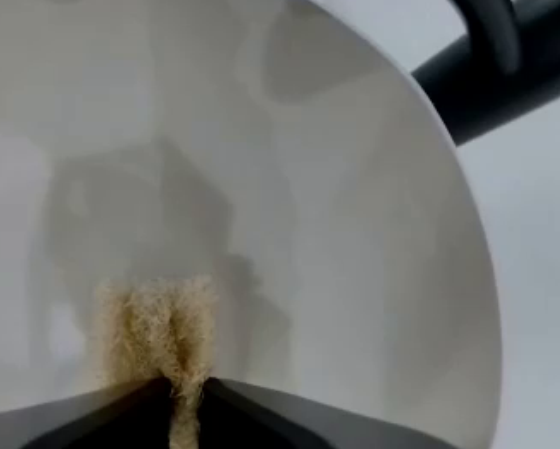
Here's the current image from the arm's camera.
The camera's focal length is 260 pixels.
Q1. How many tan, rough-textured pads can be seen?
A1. There is one tan, rough-textured pad.

Q2. What depth does the camera see the point at (4, 228) at, in meters? Answer in JSON.
A2. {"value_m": 0.07}

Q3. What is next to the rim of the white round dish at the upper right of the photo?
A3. A black handle-like part

Q4. 0.2 meters — is the point at (26, 216) closer than that to the camera? Answer in JSON.
A4. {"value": true}

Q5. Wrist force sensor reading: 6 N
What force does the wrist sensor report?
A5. 6 N

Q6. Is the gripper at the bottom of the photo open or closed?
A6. The gripper is closed on an object.

Q7. What's the z-distance of the point at (154, 203) from the camera, in meters? Answer in JSON.
A7. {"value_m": 0.09}

Q8. Where along the depth axis is the tan scrubber at (154, 323), counting from the camera, in meters? Answer in JSON.
A8. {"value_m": 0.09}

